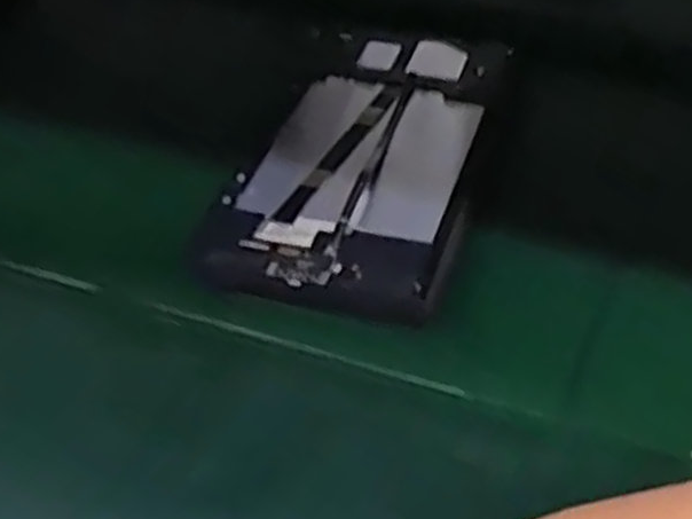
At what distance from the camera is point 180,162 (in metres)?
0.97

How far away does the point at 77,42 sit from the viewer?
83.3 centimetres

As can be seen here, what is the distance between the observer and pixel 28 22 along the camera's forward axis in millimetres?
797

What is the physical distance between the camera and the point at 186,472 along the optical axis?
52.8 centimetres

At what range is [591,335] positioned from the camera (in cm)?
48.1

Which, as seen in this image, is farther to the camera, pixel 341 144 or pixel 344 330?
pixel 341 144

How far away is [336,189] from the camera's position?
557mm

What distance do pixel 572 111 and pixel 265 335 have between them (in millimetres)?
296

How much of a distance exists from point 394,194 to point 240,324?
0.425 ft

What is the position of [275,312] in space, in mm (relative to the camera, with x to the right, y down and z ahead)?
(-36, 29, 519)

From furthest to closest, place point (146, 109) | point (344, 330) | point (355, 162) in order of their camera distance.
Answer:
point (146, 109)
point (355, 162)
point (344, 330)

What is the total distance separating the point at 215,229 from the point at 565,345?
224mm

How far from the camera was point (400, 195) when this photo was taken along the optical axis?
0.57 metres

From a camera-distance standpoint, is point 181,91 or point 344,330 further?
point 181,91

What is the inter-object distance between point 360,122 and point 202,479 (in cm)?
24.3

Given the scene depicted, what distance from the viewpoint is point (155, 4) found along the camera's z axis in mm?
849

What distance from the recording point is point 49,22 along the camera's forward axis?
811mm

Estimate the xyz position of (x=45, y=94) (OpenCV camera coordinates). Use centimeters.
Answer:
(-25.3, -14.9, 83.6)

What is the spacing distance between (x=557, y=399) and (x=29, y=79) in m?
0.56

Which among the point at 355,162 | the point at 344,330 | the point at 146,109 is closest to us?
the point at 344,330

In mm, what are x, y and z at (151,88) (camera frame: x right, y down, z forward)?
(-182, -171, 907)

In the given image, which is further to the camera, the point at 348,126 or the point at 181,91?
the point at 181,91

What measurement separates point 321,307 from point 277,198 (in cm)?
9.6
